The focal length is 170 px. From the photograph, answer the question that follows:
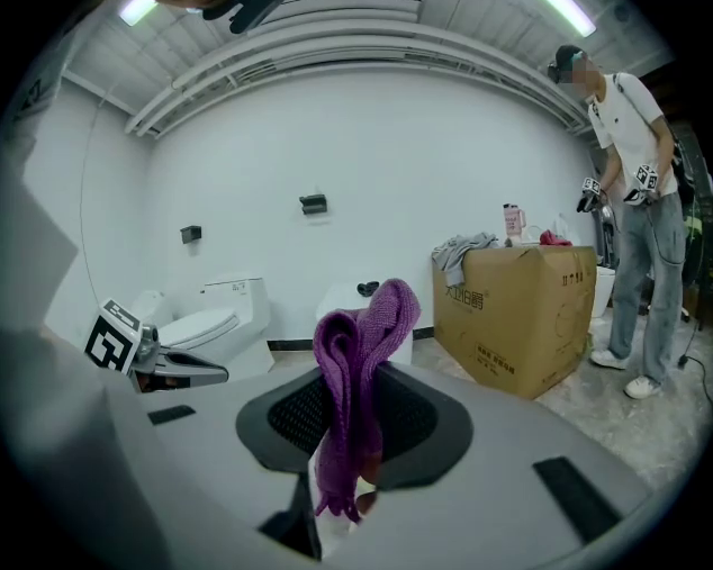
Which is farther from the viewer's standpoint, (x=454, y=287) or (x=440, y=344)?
(x=440, y=344)

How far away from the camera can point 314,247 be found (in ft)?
3.613

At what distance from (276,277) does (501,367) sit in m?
1.354

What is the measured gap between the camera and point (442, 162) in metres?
0.990

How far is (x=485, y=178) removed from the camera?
3.276ft

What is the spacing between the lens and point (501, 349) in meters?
0.513

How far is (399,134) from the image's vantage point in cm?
96.0

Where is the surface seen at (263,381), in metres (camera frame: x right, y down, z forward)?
(-0.044, 0.046, 0.068)

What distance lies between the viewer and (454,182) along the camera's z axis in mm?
1014

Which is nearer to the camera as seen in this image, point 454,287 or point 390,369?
point 390,369

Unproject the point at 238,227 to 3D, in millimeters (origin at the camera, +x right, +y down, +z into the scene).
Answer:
(-872, -417, 1071)

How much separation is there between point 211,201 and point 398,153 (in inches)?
58.51

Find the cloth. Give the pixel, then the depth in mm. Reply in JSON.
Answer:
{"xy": [359, 368], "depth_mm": 93}

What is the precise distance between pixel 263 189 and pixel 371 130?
0.893 metres

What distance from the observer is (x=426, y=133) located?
953 millimetres

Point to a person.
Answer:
(639, 223)

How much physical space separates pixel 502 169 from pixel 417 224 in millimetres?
1009

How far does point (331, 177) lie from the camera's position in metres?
1.021

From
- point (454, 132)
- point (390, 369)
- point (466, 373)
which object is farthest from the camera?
point (454, 132)
